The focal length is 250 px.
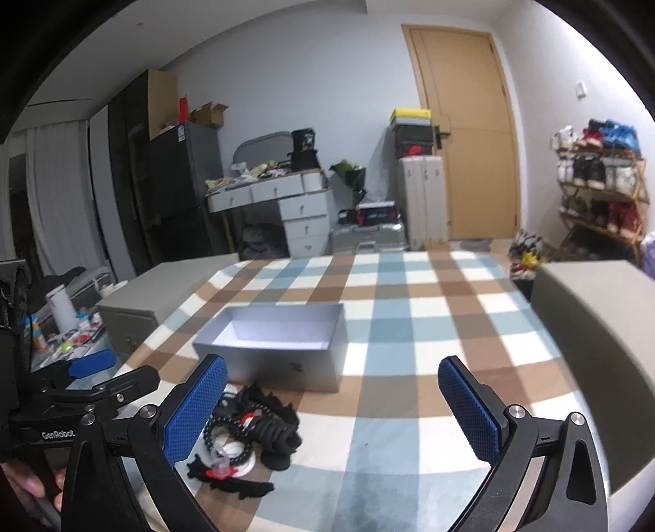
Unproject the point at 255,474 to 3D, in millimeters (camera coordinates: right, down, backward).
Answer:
(-72, 173, -173)

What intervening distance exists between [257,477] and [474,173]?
2.369m

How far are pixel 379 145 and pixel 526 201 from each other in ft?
4.830

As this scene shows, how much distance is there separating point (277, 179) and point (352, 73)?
1.179 m

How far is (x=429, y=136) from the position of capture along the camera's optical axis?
1.441m

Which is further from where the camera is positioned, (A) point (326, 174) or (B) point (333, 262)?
(A) point (326, 174)

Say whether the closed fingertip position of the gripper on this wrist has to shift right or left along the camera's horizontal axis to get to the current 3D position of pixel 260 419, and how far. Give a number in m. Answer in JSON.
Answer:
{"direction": "left", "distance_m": 0.067}

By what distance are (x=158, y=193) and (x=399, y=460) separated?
247.2cm

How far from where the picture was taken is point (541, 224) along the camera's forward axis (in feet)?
5.226

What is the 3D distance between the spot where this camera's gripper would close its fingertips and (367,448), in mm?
132

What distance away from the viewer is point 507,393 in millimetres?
207

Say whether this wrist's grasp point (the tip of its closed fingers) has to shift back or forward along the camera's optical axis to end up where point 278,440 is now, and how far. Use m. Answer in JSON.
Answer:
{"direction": "forward", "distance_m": 0.045}

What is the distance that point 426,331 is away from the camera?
34.1cm

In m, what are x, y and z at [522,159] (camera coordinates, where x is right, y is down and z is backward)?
(1.721, -1.136, -1.614)

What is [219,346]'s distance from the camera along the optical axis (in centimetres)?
26.4

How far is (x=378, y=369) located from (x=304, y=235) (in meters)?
1.601

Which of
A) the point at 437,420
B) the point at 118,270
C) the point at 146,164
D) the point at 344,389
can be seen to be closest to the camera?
the point at 437,420

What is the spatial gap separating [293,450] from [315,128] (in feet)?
7.263

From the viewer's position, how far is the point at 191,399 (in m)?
0.073

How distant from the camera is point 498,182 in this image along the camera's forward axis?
5.852 ft

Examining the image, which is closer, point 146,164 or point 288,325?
point 288,325

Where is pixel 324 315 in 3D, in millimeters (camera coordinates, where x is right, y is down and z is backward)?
(-13, 42, -332)

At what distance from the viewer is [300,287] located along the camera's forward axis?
545 millimetres

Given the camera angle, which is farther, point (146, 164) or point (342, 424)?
point (146, 164)

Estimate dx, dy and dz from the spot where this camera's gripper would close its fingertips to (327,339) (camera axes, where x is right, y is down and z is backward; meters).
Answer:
(-0.011, 0.041, -0.217)

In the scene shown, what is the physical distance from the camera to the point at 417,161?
1.417m

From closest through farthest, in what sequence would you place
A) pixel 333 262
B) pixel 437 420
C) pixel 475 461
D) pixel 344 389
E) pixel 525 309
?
pixel 475 461, pixel 437 420, pixel 344 389, pixel 525 309, pixel 333 262
